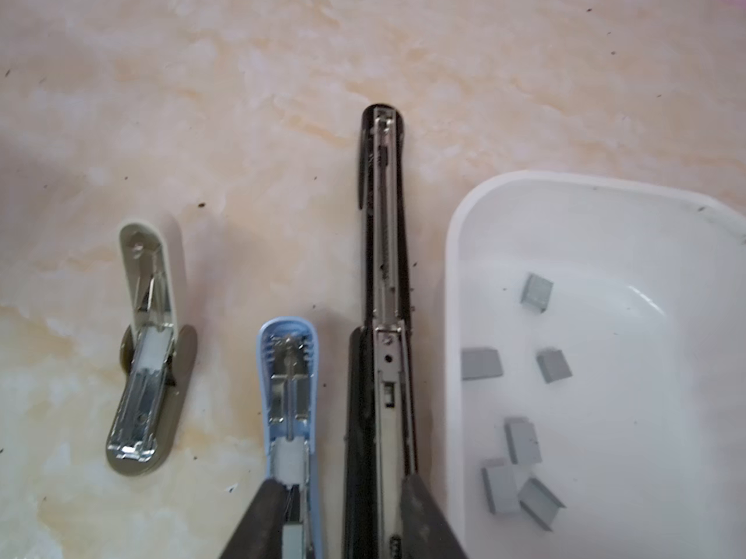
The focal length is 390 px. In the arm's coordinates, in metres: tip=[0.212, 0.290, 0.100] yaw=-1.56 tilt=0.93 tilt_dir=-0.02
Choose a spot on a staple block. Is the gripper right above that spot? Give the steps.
Staple block: at (521, 435)
Going straight down, the gripper lands at: (327, 489)
Error right in the image ~ 0.095 m
Error up in the image ~ 0.022 m
Image right, in the arm's axes = (cos(yaw), sin(yaw)) = (cos(-1.56), sin(-1.56)) = (0.011, -1.000)
Image up, in the arm's axes = (-sin(yaw), cos(yaw)) = (1.000, 0.011)
Move = error right * image right + error up * image up = 0.095 * (0.011, -1.000) + 0.022 * (1.000, 0.011) = (0.023, -0.095) m
New position = tip + move = (0.212, 0.290) + (0.023, -0.095) = (0.235, 0.195) m
Distance to move = sqrt(0.023**2 + (-0.095)**2) = 0.098 m
Lined up (within 0.02 m)? 0.098 >= 0.02, so no
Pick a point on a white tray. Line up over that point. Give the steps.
White tray: at (719, 467)
Going straight down, the gripper lands at: (327, 489)
Error right in the image ~ 0.191 m
Error up in the image ~ 0.008 m
Image right, in the arm's axes = (cos(yaw), sin(yaw)) = (cos(-1.56), sin(-1.56)) = (0.011, -1.000)
Image up, in the arm's axes = (-sin(yaw), cos(yaw)) = (1.000, 0.011)
Move = error right * image right + error up * image up = 0.191 * (0.011, -1.000) + 0.008 * (1.000, 0.011) = (0.010, -0.191) m
New position = tip + move = (0.212, 0.290) + (0.010, -0.191) = (0.222, 0.099) m
Distance to move = sqrt(0.010**2 + (-0.191)**2) = 0.191 m
Lined up before moving (within 0.02 m)? 0.191 >= 0.02, so no
